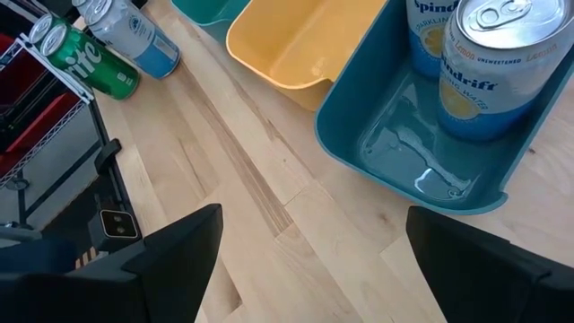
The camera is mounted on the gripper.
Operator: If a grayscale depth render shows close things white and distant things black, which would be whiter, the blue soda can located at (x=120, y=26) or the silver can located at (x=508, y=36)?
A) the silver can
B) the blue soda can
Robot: A
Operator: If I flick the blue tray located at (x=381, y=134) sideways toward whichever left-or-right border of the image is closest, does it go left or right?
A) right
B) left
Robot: A
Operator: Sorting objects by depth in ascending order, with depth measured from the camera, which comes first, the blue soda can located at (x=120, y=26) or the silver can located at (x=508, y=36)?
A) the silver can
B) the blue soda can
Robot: A
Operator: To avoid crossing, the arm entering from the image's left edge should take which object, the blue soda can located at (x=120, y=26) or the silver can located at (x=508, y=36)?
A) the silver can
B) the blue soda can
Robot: B
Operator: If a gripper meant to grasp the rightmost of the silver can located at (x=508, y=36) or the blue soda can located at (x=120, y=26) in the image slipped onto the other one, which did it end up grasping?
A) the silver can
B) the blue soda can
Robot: B
